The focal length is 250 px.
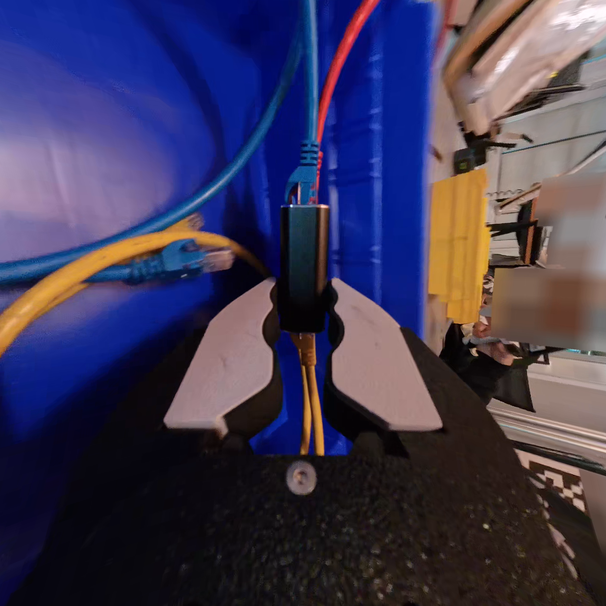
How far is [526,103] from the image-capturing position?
1.979 meters

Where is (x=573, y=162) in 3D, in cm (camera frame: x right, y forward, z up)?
(525.3, 492.9, 272.0)

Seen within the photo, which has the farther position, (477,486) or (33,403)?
(33,403)

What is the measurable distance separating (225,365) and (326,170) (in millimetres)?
124

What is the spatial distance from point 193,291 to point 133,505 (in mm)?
107

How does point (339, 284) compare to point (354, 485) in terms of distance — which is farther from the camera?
point (339, 284)

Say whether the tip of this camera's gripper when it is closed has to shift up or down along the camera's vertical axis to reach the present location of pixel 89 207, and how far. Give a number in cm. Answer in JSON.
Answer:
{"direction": "up", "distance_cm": 2.8}

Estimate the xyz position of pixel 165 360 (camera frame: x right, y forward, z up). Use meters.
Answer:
(-0.043, 0.079, -0.018)

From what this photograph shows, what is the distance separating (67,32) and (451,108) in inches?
34.42

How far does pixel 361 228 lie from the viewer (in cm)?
14.7

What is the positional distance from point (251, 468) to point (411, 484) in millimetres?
31

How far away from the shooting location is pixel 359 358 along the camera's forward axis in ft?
0.263

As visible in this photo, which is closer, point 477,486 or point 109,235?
point 477,486

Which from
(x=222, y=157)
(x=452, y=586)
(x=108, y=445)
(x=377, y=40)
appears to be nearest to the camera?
(x=452, y=586)

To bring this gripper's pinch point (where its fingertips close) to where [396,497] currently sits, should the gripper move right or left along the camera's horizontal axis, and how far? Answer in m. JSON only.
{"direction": "right", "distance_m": 0.017}

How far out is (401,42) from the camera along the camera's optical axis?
0.382ft

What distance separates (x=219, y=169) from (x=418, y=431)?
0.514ft

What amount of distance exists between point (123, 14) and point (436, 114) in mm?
669

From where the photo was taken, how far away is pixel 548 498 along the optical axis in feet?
2.279

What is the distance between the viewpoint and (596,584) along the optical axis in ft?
1.467

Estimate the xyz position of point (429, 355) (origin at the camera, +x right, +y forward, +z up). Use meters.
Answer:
(0.040, 0.080, -0.017)

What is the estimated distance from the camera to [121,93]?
0.354 feet

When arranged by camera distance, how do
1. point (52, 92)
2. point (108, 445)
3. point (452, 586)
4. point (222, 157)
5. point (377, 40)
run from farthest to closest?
point (222, 157)
point (377, 40)
point (52, 92)
point (108, 445)
point (452, 586)

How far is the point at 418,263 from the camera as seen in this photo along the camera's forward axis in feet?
0.458

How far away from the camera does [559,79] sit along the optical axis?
2.150 m

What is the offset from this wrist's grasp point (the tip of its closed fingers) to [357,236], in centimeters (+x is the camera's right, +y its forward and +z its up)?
(3.3, 0.8, 2.9)

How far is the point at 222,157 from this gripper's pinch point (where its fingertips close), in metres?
0.088
